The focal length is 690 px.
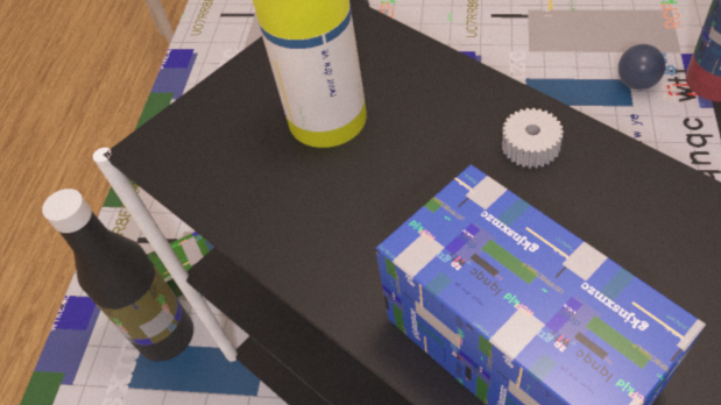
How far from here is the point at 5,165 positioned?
2.23 meters

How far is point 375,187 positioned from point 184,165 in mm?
123

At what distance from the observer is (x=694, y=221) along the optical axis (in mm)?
372

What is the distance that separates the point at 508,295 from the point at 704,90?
681mm

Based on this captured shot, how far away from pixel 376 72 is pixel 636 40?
584 millimetres

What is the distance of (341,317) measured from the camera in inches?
14.31

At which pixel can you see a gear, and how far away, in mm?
(531, 137), 402 mm

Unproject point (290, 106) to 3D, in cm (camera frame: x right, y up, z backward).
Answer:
(-4.1, 5.7, -41.5)

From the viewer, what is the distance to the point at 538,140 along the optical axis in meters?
0.40

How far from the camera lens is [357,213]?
0.40 meters

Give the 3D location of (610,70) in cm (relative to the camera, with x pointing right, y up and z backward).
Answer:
(32.7, 17.3, -88.2)

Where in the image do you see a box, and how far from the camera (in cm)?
[532, 320], 27.3 cm

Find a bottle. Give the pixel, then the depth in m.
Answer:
(308, 30), 0.361 m

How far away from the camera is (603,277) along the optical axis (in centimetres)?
28.0

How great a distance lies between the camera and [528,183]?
0.40 meters

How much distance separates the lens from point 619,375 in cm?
25.5
